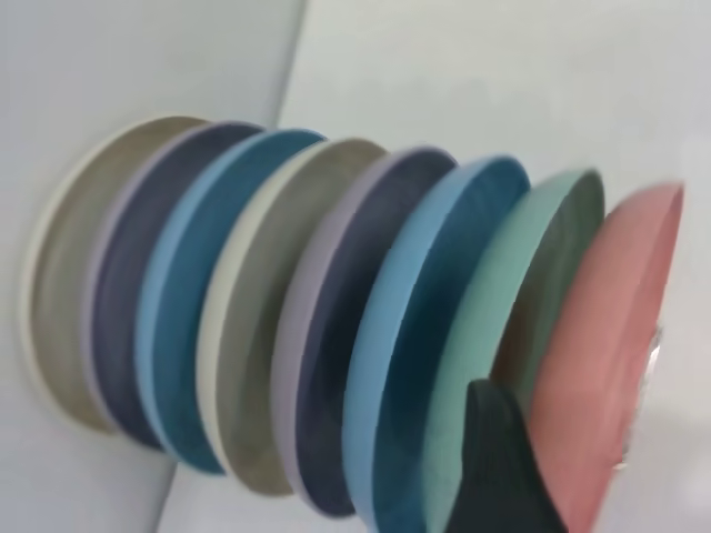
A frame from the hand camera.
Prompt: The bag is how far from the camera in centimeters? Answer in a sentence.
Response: The camera can't see the bag from here.

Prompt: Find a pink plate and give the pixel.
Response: (604, 355)

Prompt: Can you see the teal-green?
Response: Yes.

